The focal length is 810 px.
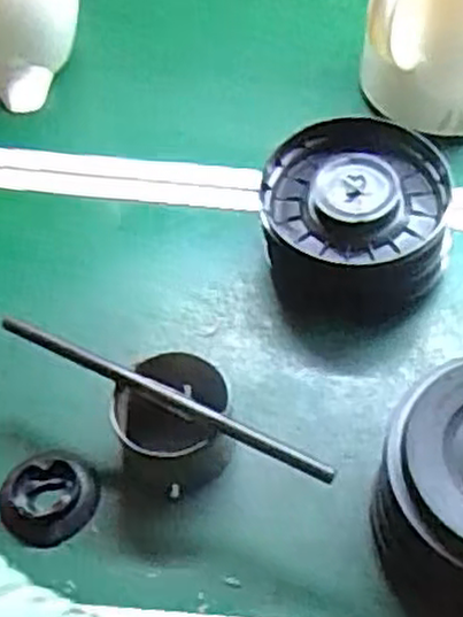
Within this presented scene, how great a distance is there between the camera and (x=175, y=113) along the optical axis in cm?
70.7

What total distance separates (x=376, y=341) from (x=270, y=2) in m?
0.335

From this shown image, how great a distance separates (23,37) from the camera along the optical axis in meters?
0.620

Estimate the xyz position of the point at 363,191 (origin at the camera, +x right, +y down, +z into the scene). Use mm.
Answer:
(92, -81, 558)

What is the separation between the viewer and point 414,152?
57.8cm

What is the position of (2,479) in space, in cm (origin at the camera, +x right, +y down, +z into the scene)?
(-13.8, 10.5, 52.5)

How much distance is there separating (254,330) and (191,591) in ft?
0.591

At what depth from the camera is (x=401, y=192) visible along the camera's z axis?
22.00 inches

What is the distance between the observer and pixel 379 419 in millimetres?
543

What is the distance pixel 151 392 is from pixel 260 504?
10.4 cm

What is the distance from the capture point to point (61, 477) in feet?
1.717

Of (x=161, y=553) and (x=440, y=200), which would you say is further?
(x=440, y=200)

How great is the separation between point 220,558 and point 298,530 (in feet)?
0.170

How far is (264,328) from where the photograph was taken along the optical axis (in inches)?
22.73

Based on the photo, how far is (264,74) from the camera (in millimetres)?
694

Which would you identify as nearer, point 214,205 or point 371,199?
point 371,199

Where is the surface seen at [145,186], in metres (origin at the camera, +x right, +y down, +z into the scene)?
(-0.064, -0.093, 0.636)

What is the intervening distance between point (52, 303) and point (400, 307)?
0.808ft

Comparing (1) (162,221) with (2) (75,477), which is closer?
(2) (75,477)

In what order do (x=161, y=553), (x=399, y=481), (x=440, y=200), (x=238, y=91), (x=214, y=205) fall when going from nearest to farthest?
(x=399, y=481) < (x=161, y=553) < (x=440, y=200) < (x=214, y=205) < (x=238, y=91)

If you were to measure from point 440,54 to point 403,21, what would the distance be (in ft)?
0.182

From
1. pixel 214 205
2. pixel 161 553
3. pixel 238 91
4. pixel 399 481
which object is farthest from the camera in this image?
pixel 238 91

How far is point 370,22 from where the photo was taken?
1.888ft
